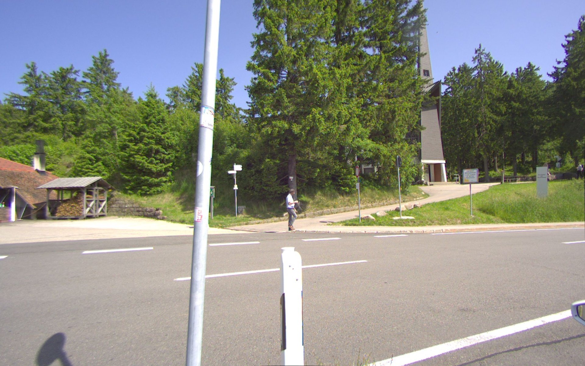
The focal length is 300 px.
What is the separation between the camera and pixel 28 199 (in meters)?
21.3

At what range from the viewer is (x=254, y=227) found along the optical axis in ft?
49.0

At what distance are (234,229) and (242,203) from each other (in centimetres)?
602

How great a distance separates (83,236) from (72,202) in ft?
44.7

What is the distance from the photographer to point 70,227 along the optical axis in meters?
14.3

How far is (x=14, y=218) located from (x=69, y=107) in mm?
43213

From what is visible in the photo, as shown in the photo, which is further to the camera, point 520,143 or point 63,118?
point 63,118

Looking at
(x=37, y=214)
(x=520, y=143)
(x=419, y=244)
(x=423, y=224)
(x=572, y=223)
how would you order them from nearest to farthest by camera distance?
(x=419, y=244) → (x=423, y=224) → (x=572, y=223) → (x=37, y=214) → (x=520, y=143)

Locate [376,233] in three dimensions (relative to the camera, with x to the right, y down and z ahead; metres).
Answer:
(3.00, 1.72, 11.04)

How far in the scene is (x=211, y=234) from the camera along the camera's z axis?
11.0 metres

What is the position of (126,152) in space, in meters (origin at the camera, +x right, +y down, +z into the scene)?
(-12.98, -2.40, 23.16)

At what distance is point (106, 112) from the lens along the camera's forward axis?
26.4 metres

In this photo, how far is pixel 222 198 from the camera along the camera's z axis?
21403 mm

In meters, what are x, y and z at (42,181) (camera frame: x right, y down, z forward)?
(-17.79, -0.25, 21.17)

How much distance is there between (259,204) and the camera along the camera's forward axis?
1978 centimetres

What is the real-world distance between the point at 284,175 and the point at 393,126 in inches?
376

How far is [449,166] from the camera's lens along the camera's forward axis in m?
64.8

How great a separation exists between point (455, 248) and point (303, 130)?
10.1 metres

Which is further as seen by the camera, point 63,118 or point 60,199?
point 63,118

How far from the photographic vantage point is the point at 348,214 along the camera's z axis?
57.3ft

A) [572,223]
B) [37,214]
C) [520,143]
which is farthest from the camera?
[520,143]

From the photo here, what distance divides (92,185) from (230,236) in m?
17.1

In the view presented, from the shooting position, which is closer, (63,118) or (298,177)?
(298,177)
